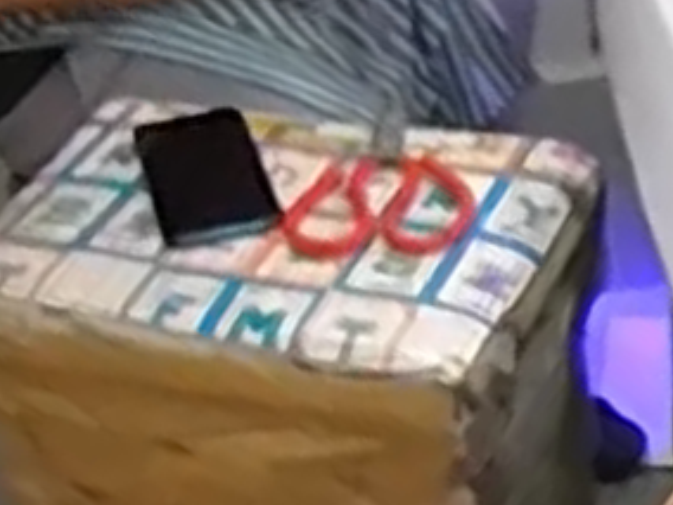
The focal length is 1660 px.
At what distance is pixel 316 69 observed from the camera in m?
1.516

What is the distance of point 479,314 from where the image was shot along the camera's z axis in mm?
955

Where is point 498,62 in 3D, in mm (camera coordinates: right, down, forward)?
(173, -201, 1778)

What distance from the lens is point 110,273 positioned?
1024 millimetres

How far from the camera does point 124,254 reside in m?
1.042

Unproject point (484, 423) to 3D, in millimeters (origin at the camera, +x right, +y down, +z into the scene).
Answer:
(85, 98, 951)

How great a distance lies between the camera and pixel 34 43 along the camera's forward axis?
1487mm

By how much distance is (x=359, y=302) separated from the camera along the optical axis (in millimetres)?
965

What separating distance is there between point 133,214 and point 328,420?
202 millimetres

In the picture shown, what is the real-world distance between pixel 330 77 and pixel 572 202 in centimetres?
53.7

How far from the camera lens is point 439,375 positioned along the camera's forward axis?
92.4 cm

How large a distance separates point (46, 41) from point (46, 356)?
0.503 m

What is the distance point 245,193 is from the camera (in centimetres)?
106.8

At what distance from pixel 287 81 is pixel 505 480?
59.4 centimetres

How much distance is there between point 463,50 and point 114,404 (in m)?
0.810

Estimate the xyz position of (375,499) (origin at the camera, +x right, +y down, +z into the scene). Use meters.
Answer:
(0.023, 0.148, 0.997)

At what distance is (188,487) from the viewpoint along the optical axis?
1.071 metres
